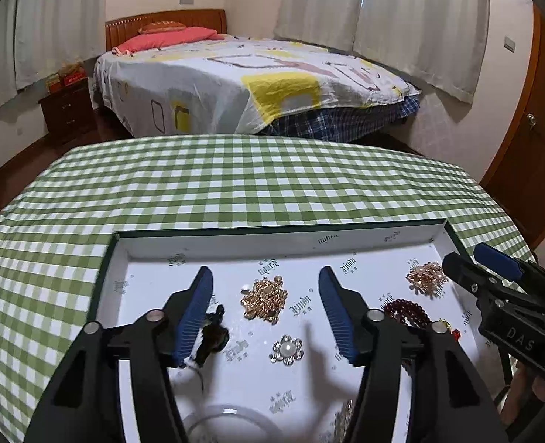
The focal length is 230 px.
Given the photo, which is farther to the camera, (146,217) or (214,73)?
(214,73)

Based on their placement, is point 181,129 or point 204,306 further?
point 181,129

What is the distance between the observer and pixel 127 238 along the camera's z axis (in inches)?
6.12

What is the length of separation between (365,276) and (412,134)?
162.0cm

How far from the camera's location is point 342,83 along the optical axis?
52.9cm

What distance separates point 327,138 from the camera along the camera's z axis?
54.2 centimetres

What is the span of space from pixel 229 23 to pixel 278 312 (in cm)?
286.5

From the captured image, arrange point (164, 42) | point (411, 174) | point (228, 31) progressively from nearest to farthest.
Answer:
point (411, 174)
point (164, 42)
point (228, 31)

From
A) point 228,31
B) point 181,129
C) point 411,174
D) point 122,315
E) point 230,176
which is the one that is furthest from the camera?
point 228,31

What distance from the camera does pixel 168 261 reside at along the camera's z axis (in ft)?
0.576

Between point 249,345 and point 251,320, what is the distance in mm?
19

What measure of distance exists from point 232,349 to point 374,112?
0.947m

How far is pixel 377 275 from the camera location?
0.187 m

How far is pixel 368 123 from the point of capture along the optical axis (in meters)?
0.797

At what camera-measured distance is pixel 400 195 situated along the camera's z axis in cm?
29.5

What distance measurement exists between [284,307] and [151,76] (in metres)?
0.755

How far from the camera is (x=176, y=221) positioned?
212mm

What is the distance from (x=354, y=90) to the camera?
0.589 m

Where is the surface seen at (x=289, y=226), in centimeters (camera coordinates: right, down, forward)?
(1.3, 0.4, 17.5)

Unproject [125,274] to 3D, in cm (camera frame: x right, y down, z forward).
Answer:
(-12.3, 4.6, 15.9)

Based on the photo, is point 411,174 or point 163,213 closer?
point 163,213

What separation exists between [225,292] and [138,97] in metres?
0.877

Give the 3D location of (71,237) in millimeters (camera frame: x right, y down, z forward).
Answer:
(-218, 20, 174)
